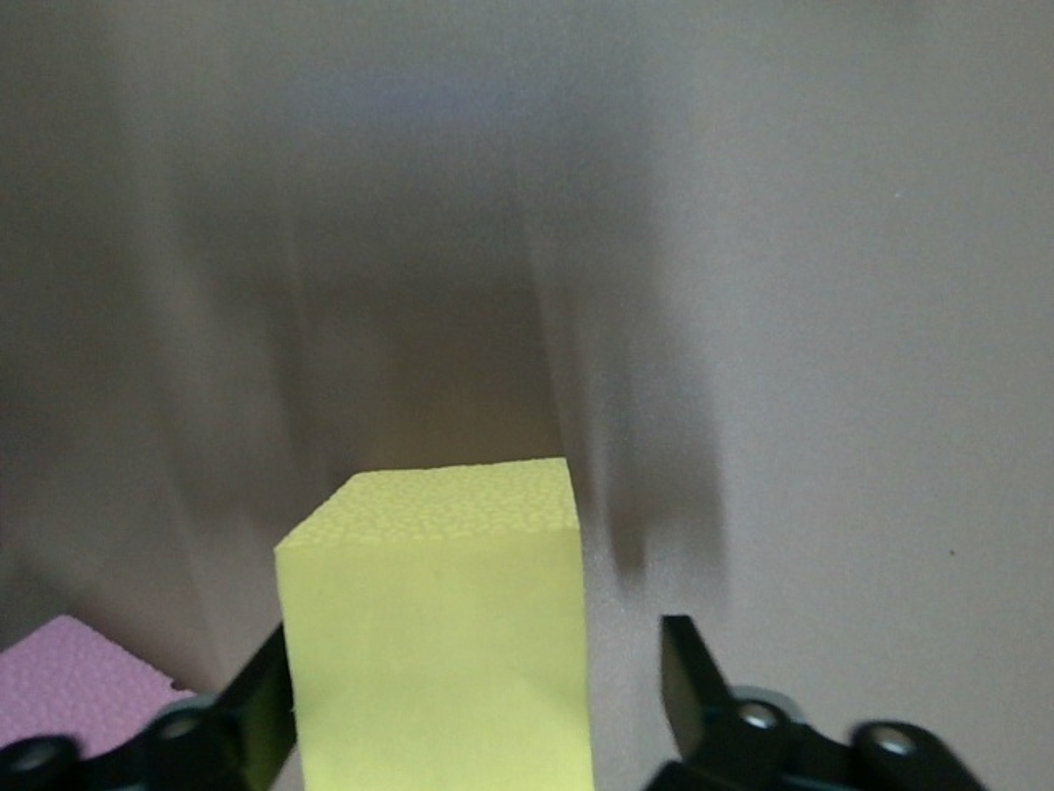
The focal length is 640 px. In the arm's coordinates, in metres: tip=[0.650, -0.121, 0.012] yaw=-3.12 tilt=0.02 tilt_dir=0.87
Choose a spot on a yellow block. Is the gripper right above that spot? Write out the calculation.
Yellow block: pixel (437, 633)
Going straight down, the gripper lands at: (488, 630)
Gap right in the picture: about -0.005 m
Gap up in the picture: about 0.024 m
Picture right, in the arm's axes = (cos(yaw), sin(yaw)) = (cos(-3.12), sin(-3.12)) = (-1.000, -0.022)
Picture up, in the arm's axes = (-sin(yaw), cos(yaw)) = (0.022, -1.000)
Move = gap right * picture right + gap up * picture up = -0.005 * (-1.000, -0.022) + 0.024 * (0.022, -1.000) = (0.006, -0.024) m
Goal = tip + move = (0.650, -0.121) + (0.006, -0.024) = (0.656, -0.145) m
Length of the move = sqrt(0.006^2 + (-0.024)^2) = 0.025 m
Lined up (within 0.02 m)? 0.025 >= 0.02, so no
